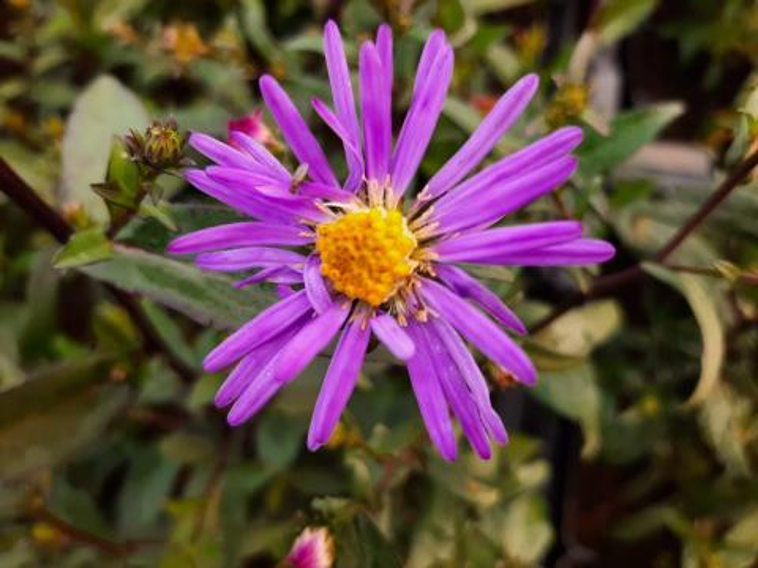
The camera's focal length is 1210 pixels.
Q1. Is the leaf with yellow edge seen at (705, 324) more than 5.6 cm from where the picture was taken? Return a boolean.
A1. True

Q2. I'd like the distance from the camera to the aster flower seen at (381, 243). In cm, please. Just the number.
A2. 11.1

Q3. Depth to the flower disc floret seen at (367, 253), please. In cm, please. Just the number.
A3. 11.0

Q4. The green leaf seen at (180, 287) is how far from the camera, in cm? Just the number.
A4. 11.9

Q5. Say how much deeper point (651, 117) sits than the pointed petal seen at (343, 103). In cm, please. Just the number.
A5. 3.5

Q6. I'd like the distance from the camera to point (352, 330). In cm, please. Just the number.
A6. 10.8

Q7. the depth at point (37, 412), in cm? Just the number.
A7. 14.2

